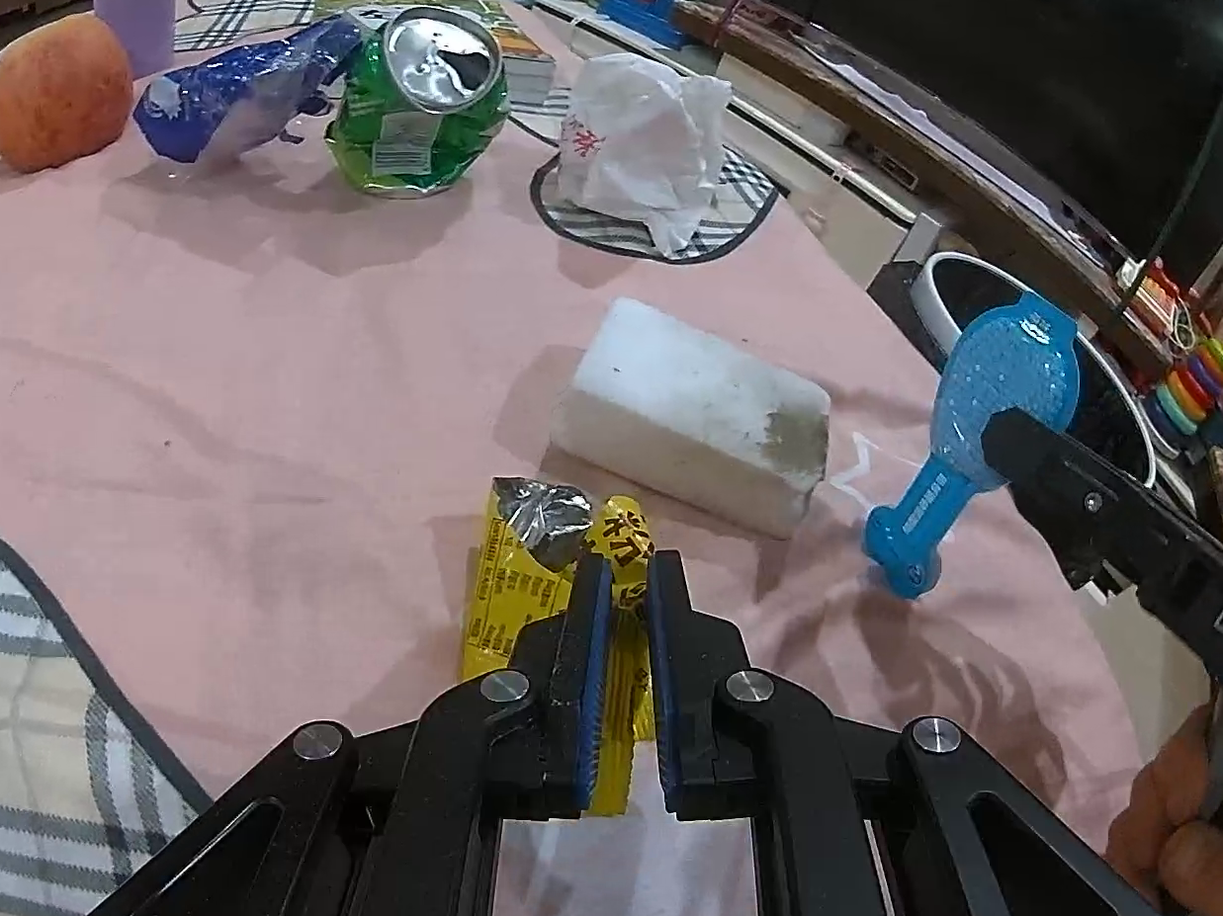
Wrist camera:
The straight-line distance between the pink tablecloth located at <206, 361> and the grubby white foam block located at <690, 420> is 152 millimeters.
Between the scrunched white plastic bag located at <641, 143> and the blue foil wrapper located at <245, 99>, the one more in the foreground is the blue foil wrapper.
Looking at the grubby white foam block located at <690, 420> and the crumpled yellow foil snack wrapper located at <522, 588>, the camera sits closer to the crumpled yellow foil snack wrapper.
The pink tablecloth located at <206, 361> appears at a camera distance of 162 millimeters.
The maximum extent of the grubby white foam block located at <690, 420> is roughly 78 millimeters.
